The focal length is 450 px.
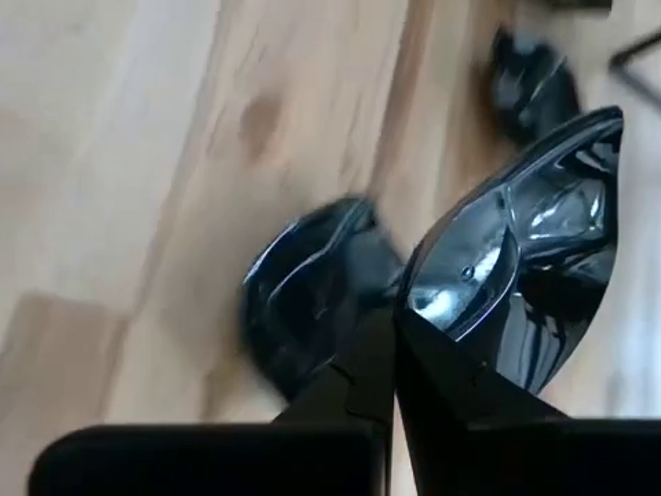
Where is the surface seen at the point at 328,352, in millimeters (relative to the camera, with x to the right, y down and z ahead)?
(-1, 47, 205)

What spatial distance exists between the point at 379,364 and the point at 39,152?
0.172m

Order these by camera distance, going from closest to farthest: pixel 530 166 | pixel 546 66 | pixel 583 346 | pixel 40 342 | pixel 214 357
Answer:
pixel 530 166 → pixel 40 342 → pixel 214 357 → pixel 546 66 → pixel 583 346

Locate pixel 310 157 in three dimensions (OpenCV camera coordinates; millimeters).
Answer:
(-10, -46, 231)

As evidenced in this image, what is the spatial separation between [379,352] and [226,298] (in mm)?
137

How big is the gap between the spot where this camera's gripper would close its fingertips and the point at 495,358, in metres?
0.032

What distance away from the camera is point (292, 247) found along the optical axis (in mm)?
201

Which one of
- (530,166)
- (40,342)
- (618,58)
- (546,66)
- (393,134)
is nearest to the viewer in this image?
(530,166)

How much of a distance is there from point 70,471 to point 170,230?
170 millimetres

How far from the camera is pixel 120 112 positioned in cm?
19.5

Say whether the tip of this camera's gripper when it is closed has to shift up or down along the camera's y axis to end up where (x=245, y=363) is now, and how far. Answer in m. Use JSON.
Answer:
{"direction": "down", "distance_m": 0.034}

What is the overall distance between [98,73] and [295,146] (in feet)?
0.296

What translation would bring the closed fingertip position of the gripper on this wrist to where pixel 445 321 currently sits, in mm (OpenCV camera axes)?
(12, 0, 1)

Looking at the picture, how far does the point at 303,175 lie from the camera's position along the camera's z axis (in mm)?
228

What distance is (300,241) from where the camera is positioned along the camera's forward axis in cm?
20.3

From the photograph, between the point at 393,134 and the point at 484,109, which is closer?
the point at 393,134

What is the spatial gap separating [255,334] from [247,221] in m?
0.055

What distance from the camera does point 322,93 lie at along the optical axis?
0.238m

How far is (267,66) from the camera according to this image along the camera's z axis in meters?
0.226

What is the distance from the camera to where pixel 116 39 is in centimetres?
19.8

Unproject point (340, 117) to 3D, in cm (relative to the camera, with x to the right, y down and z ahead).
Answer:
(0.6, -7.0, 24.1)

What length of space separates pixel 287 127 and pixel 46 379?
0.149 meters

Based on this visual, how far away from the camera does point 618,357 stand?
12.61 inches

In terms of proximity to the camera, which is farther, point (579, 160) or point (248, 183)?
point (248, 183)

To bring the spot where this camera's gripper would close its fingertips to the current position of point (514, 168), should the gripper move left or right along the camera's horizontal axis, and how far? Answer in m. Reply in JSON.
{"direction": "right", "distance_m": 0.027}

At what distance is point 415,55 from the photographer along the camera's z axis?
26.8 centimetres

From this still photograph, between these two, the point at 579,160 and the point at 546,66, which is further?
the point at 546,66
